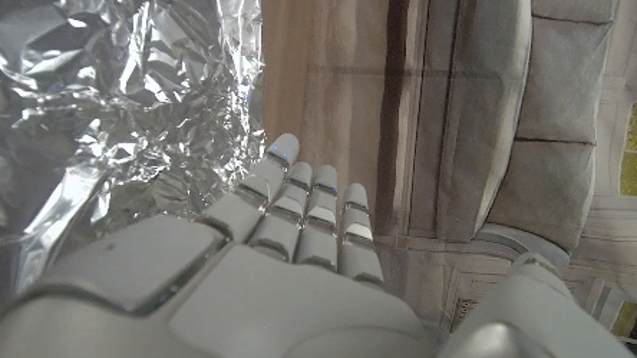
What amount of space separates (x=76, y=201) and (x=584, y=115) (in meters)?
0.692

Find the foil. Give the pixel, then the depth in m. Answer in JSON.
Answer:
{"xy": [49, 92], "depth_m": 0.146}

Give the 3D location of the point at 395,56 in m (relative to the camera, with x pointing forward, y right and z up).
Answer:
(0.577, 0.142, 0.206)

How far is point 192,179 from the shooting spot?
0.228m

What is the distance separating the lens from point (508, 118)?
536mm

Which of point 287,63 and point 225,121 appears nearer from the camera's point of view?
point 225,121

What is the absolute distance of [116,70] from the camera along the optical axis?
178 mm

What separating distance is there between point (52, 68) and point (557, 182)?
2.198ft

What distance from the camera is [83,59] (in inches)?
6.29

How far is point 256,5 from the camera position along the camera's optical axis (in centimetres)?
26.8

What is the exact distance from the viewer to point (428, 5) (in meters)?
0.546

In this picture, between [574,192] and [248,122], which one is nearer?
[248,122]

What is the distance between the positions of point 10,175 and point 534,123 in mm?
639

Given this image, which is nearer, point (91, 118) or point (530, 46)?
point (91, 118)

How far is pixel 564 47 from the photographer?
517 mm

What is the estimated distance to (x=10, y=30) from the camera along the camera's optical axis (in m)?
0.130

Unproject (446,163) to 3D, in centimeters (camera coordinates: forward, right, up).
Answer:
(58.9, 24.5, 2.6)

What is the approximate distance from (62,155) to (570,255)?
0.741m
